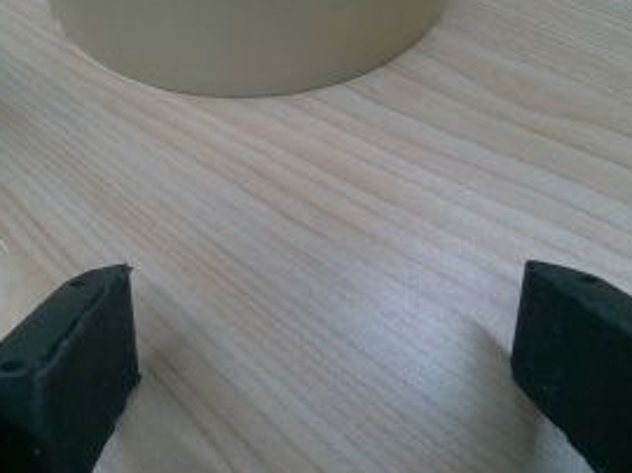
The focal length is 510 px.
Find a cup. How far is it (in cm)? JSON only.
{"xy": [242, 36], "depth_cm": 12.2}
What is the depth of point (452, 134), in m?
0.13
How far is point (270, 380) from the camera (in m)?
0.10
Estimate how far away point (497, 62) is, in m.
0.15
